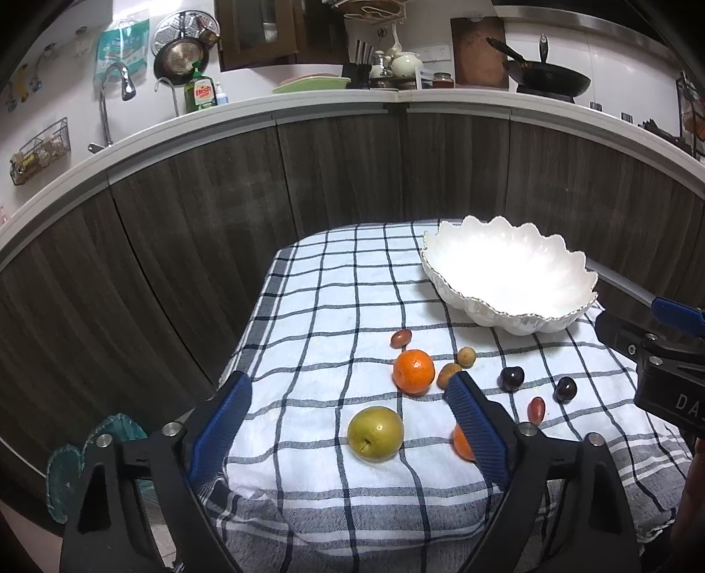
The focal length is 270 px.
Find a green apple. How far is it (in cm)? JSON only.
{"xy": [375, 430], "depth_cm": 19.5}
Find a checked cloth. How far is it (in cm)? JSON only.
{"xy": [292, 502], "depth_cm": 17.0}
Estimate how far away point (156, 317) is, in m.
0.512
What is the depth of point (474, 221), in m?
0.446
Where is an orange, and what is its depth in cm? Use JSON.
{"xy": [414, 370], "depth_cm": 24.5}
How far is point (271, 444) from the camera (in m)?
0.221
